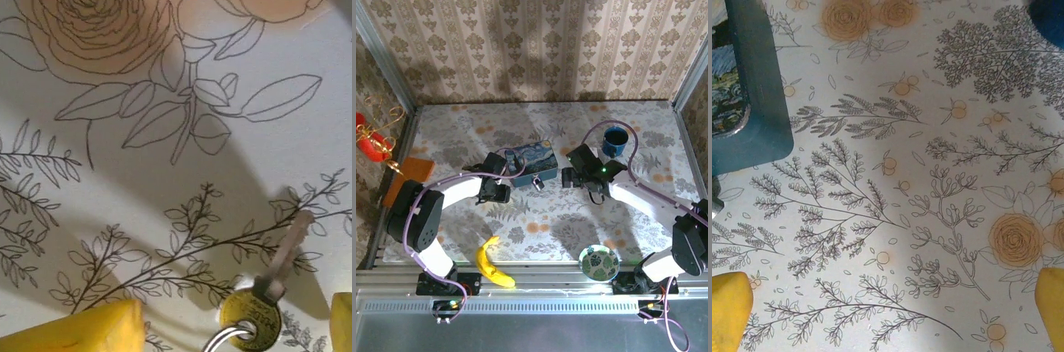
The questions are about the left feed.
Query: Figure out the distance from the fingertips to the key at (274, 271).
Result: About 15 mm
